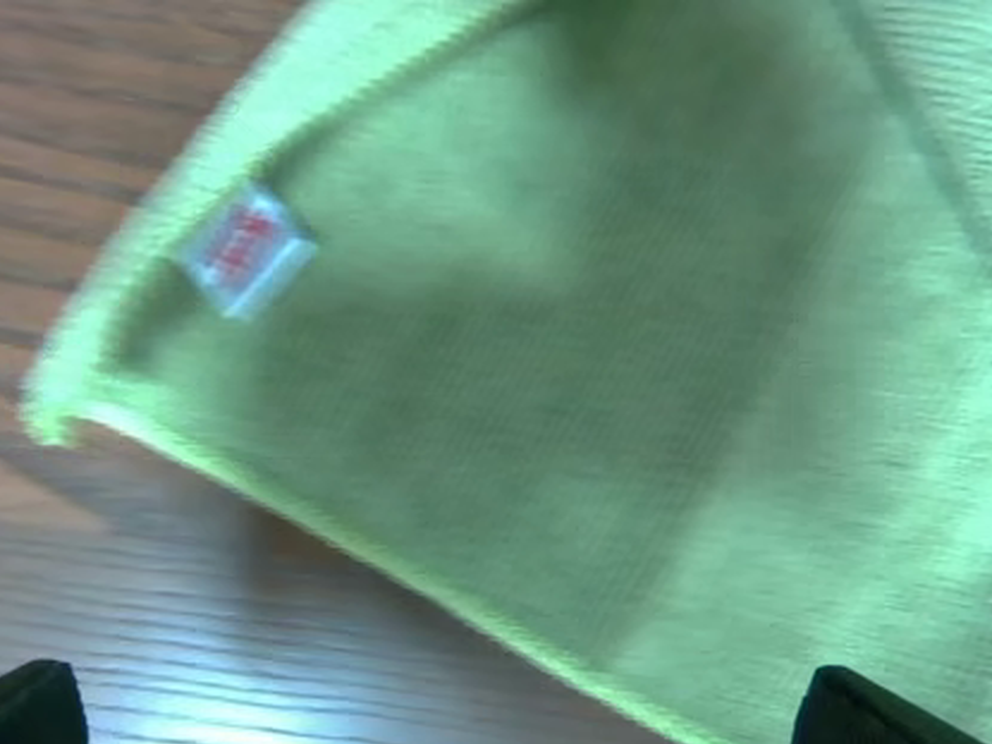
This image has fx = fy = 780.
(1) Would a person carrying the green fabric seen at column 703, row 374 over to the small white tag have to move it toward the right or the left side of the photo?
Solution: left
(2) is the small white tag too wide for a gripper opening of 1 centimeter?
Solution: yes
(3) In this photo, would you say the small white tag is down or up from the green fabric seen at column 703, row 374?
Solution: up
